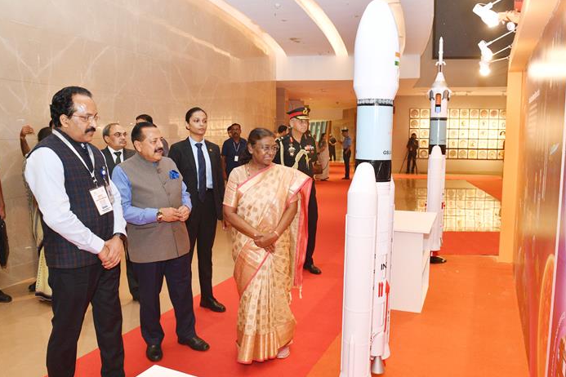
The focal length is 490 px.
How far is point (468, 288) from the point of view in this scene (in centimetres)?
502

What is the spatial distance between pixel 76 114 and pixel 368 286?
175cm

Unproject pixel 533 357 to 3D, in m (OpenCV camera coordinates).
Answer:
(1.46, 0.99, 2.86)

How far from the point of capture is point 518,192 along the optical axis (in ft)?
16.9

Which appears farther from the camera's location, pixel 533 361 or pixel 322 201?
pixel 322 201

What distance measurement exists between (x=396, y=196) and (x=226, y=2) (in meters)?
6.19

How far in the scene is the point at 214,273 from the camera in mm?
5354

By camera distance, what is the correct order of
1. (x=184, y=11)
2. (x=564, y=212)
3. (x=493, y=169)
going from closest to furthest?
(x=564, y=212), (x=184, y=11), (x=493, y=169)

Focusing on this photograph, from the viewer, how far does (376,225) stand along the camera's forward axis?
2775mm

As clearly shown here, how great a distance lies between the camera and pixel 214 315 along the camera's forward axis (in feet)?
13.3

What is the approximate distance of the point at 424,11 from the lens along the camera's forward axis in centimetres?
912

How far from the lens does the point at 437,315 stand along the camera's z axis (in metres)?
4.22

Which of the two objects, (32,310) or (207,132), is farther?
(207,132)

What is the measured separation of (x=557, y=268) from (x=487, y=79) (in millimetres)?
16223

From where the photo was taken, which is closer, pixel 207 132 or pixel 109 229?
pixel 109 229

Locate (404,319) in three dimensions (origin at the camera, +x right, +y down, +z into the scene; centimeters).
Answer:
(102, 110, 411)

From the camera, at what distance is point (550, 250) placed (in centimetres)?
236

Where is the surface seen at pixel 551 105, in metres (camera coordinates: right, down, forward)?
(1.40, -0.43, 2.58)

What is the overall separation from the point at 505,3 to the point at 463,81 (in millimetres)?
3237

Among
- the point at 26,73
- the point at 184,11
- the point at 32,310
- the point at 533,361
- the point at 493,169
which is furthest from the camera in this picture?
the point at 493,169

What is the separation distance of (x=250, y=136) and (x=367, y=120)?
0.78 m

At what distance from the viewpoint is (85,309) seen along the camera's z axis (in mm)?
2505

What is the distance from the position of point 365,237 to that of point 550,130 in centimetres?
111
